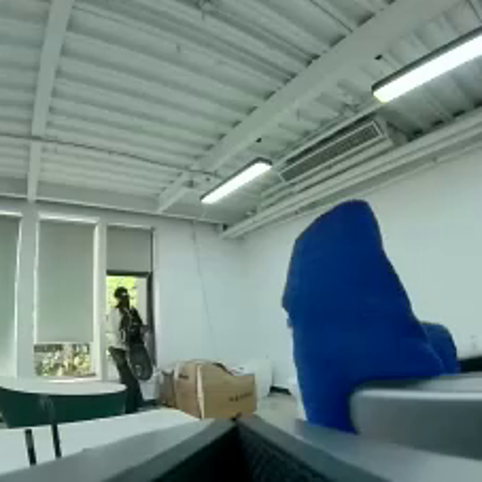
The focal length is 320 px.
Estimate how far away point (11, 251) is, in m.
3.62
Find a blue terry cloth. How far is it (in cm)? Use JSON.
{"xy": [355, 330], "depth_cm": 12.8}
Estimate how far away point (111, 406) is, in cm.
266.7
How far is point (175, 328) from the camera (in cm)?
459.5
